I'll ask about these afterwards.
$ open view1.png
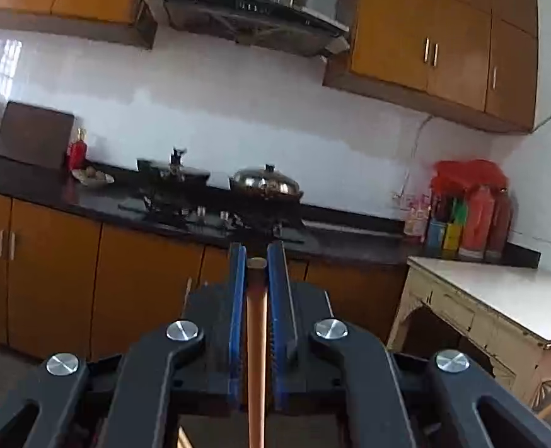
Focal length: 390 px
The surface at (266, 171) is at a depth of 1.6 m.
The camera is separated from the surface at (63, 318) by 1.3 m.
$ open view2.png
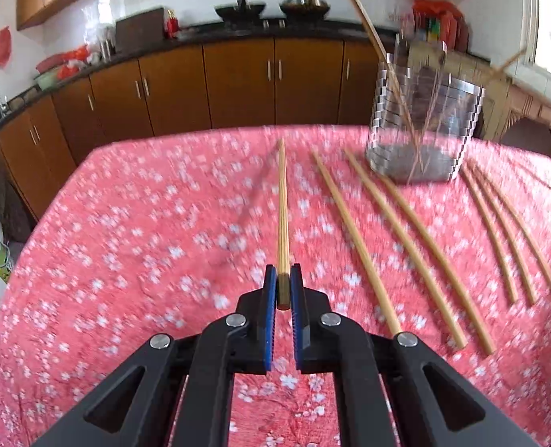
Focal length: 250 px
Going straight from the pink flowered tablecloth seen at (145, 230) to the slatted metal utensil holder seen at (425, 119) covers 0.3 m.
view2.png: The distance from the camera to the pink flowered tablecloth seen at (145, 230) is 0.2 m.
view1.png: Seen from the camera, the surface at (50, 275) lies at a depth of 1.3 m.
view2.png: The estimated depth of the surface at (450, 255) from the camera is 0.2 m.
